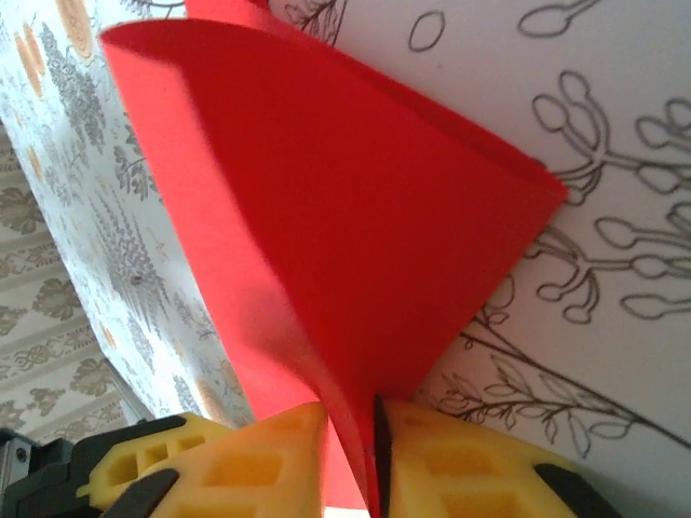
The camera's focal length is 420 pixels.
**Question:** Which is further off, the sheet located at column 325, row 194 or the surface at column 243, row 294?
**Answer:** The surface at column 243, row 294.

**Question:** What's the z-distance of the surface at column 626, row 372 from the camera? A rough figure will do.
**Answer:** 5 centimetres.

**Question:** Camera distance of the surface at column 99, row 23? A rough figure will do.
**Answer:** 15 centimetres.

